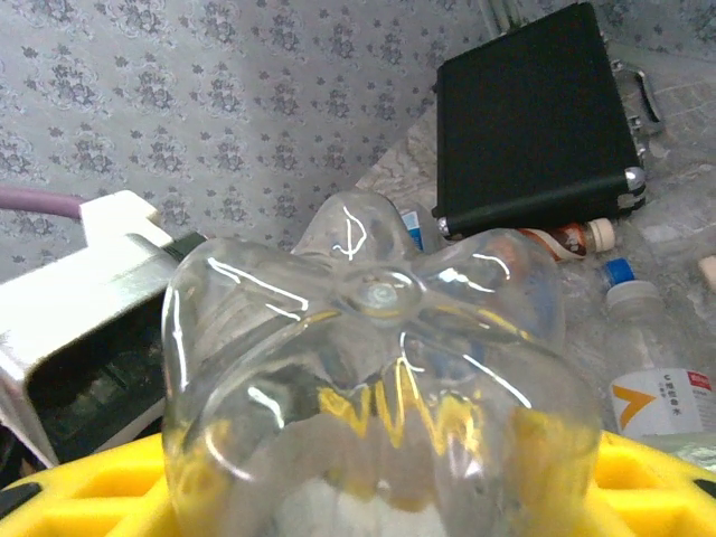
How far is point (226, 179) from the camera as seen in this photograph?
25.82 inches

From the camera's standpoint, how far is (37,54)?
18.68 inches

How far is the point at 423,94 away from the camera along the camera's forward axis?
73.6 cm

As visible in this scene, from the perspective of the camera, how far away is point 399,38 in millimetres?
661

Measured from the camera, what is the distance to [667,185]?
0.44 metres

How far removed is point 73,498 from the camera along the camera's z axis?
0.06 metres

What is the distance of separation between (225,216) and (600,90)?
0.53m

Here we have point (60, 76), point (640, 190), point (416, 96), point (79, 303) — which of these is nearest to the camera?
point (79, 303)

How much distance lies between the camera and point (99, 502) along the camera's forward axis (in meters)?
0.06

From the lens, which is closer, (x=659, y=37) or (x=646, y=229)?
(x=646, y=229)

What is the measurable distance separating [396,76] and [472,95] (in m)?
0.18

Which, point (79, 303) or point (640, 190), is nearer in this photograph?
point (79, 303)

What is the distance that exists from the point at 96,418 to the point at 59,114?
545 millimetres

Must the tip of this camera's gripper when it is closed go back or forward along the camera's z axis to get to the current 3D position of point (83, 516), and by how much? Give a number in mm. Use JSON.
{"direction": "back", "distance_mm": 35}

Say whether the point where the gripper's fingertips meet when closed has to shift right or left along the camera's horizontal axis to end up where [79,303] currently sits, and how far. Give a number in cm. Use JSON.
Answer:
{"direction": "left", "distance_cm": 6.1}

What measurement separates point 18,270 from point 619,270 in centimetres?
72.5

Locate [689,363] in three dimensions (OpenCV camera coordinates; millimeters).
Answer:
(274, 78, 359)

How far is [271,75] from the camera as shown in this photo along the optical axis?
0.60 metres

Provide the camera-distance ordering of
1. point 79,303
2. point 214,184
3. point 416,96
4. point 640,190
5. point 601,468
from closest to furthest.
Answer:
1. point 601,468
2. point 79,303
3. point 640,190
4. point 214,184
5. point 416,96

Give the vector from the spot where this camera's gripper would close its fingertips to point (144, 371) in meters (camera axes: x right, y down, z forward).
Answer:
(-0.057, -0.009, 0.019)

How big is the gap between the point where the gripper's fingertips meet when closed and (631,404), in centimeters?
31.3

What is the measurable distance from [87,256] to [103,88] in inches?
20.84

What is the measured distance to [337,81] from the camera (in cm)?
65.3

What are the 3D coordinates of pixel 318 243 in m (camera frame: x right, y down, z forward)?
(-0.010, -0.006, 0.102)

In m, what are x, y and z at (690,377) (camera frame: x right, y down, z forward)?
(0.239, 0.078, 0.312)

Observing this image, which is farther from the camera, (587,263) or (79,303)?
(587,263)

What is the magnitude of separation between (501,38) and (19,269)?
72.4cm
